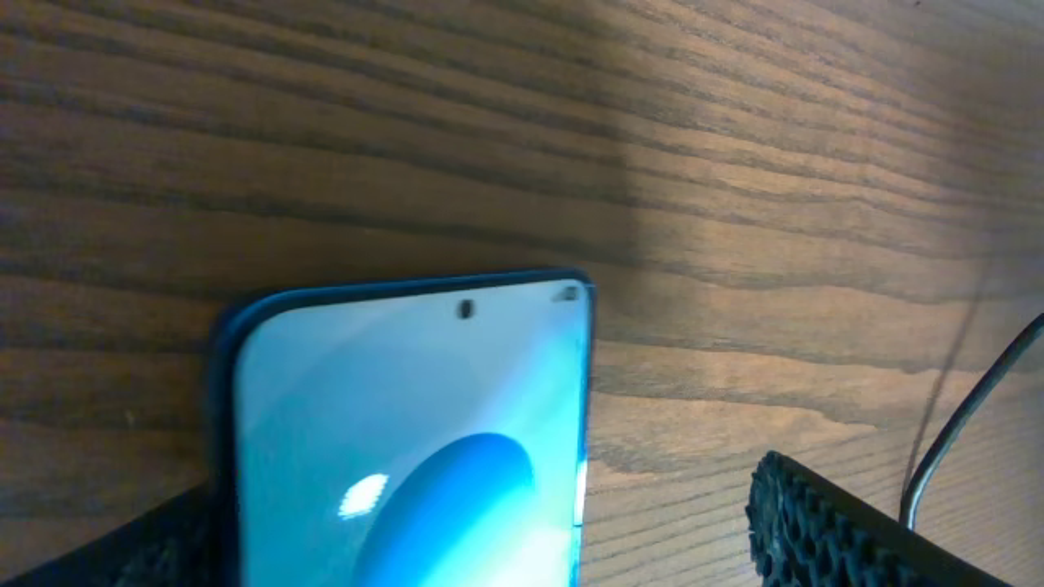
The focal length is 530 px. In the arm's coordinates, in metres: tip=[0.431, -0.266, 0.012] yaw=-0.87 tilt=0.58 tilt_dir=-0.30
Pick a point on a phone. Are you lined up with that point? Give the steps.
Phone: pixel (400, 393)
Going straight down, the gripper lands at: (502, 464)
Offset right in the picture ≈ -0.019 m
Offset up in the picture ≈ 0.018 m
Picture right, in the arm's axes = (cos(yaw), sin(yaw)) = (cos(-0.87), sin(-0.87)) = (0.645, -0.764)
Picture up, in the arm's axes = (-sin(yaw), cos(yaw)) = (0.764, 0.645)
Move = offset right · picture right + offset up · picture up = -0.019 · (0.645, -0.764) + 0.018 · (0.764, 0.645) = (0.001, 0.026) m
Goal = tip + move = (0.431, -0.266) + (0.001, 0.026) = (0.432, -0.240) m
Distance to move = √(0.001² + 0.026²) = 0.026 m
Lined up (within 0.02 m)? 0.026 ≥ 0.02, so no
